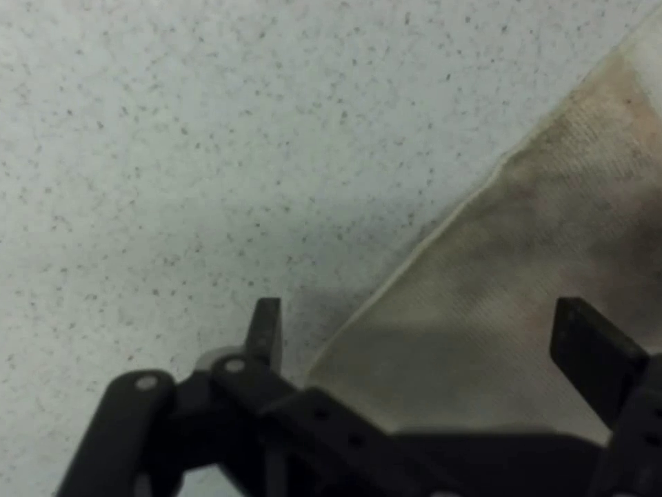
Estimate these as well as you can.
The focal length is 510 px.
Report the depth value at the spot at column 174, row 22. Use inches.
~6.2 inches
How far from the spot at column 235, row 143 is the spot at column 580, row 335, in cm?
~12.3 centimeters
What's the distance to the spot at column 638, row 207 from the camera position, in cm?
~20.2 centimeters
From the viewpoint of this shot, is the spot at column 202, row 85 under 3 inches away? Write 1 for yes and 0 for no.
0
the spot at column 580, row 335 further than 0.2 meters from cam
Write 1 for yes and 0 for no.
0
